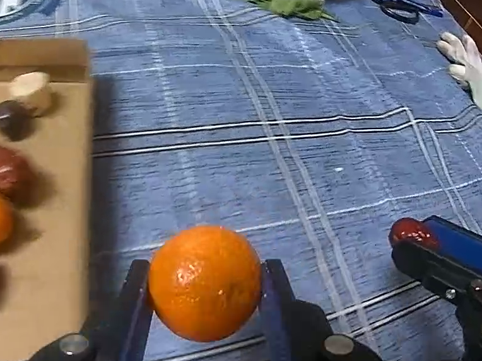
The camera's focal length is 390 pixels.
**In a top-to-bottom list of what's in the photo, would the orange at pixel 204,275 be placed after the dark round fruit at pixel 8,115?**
yes

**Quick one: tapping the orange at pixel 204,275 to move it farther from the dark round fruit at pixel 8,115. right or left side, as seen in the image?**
left

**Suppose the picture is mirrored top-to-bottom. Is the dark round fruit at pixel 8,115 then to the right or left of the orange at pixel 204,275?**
left

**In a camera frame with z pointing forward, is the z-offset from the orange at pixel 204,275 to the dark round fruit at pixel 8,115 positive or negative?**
positive

